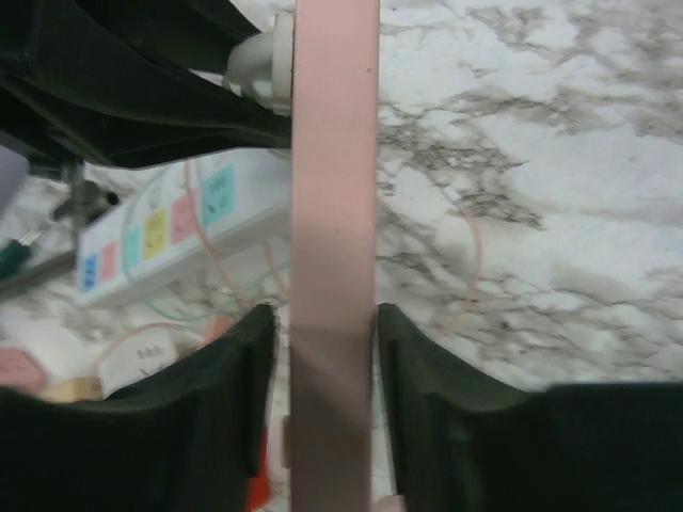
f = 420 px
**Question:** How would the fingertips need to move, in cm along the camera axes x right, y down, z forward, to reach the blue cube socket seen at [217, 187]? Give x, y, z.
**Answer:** [-7.2, -6.3, 10.7]

